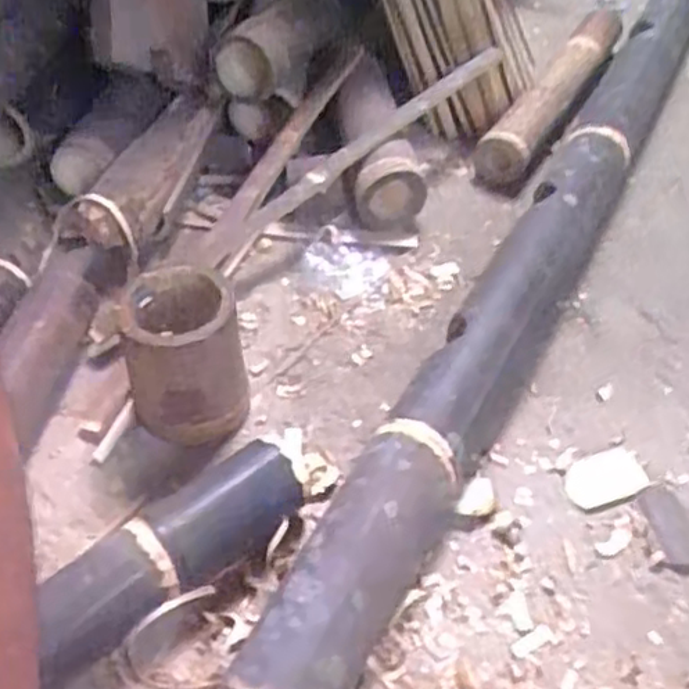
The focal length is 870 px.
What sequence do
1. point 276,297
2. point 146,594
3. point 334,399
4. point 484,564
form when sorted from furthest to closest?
1. point 276,297
2. point 334,399
3. point 484,564
4. point 146,594

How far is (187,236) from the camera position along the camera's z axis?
33.37 inches

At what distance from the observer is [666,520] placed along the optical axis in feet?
2.132

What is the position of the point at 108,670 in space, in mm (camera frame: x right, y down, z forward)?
(-149, 206, 565)

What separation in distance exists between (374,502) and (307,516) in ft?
0.262

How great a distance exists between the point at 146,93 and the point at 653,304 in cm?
54.3

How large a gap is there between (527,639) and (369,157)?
0.471m

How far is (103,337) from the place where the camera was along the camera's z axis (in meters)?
0.732

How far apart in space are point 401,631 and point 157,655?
0.520ft

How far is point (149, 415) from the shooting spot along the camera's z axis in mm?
652

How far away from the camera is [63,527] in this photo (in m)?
0.633

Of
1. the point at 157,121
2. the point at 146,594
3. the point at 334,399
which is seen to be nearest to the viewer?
the point at 146,594

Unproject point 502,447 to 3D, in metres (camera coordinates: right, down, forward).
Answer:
(0.126, 0.081, 0.691)

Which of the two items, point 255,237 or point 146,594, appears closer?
point 146,594

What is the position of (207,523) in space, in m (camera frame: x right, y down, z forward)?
(-0.090, 0.118, 0.582)

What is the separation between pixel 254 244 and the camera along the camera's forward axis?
2.759 ft

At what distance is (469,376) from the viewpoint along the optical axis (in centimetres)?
65.6

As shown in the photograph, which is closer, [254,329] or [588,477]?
[588,477]

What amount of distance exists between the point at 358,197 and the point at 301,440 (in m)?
0.282

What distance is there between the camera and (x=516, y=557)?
2.051 ft

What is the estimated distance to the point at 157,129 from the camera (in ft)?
2.886

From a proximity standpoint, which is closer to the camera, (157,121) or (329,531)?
(329,531)

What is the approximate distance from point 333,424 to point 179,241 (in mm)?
256
